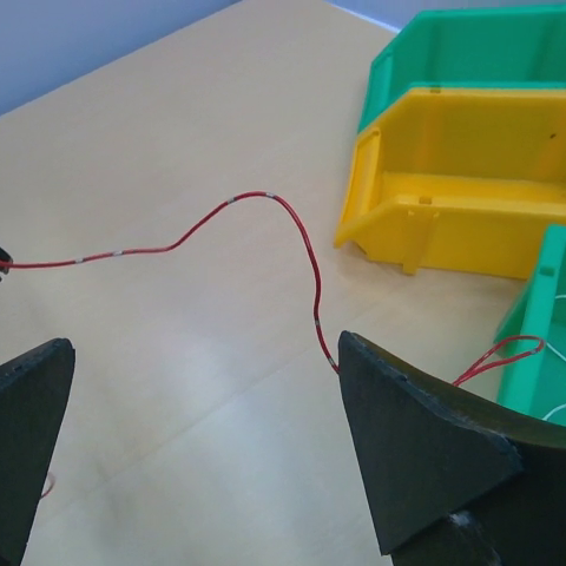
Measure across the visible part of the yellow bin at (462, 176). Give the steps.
Actual size ≈ 13.0 cm
Edges: (464, 270), (466, 89)
Size in pixels = √((466 - 464)² + (270 - 89)²) = 181 px
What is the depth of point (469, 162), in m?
0.373
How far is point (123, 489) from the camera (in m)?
0.294
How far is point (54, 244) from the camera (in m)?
0.439
